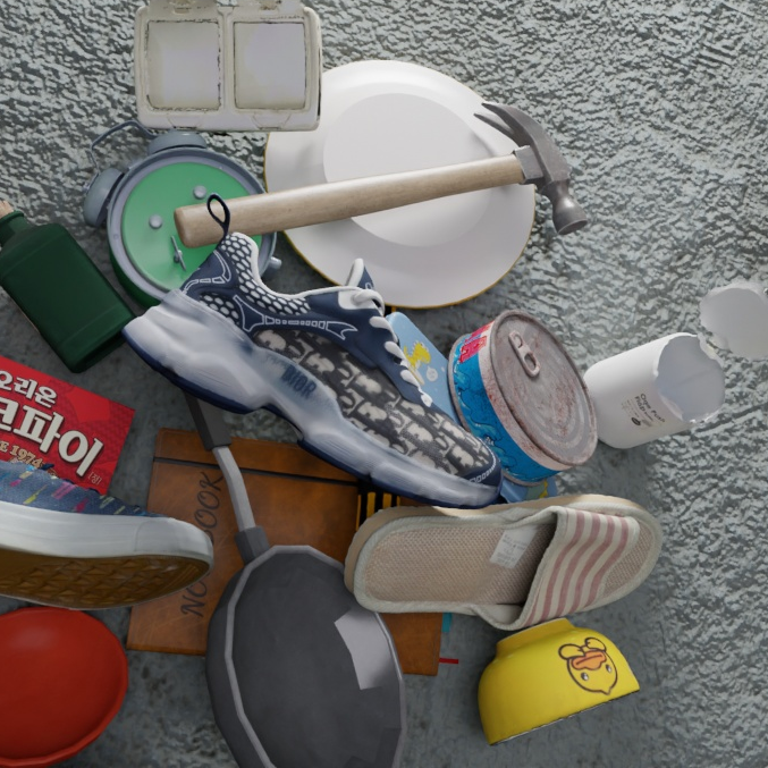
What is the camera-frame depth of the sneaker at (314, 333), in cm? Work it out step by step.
Edge pixels: (136, 318), (499, 496)
Actual size across the view ≈ 26.8 cm
Size in the image = √((499 - 136)² + (496 - 318)²) = 404 px
Focal length ≈ 1040 px
Depth = focal length · actual size / size in the image = 1040 · 26.8 / 404 = 69.0 cm
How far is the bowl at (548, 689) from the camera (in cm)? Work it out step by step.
Edge pixels: (478, 711), (624, 656)
Actual size across the view ≈ 11.5 cm
Size in the image = √((624 - 478)² + (711 - 656)²) = 156 px
Depth = focal length · actual size / size in the image = 1040 · 11.5 / 156 = 76.7 cm
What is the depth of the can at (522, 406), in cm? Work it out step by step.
Edge pixels: (478, 328), (565, 470)
Actual size across the view ≈ 12.8 cm
Size in the image = √((565 - 478)² + (470 - 328)²) = 167 px
Depth = focal length · actual size / size in the image = 1040 · 12.8 / 167 = 79.7 cm
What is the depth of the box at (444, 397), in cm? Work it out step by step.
Edge pixels: (388, 314), (555, 495)
Actual size across the view ≈ 18.7 cm
Size in the image = √((555 - 388)² + (495 - 314)²) = 246 px
Depth = focal length · actual size / size in the image = 1040 · 18.7 / 246 = 79.1 cm
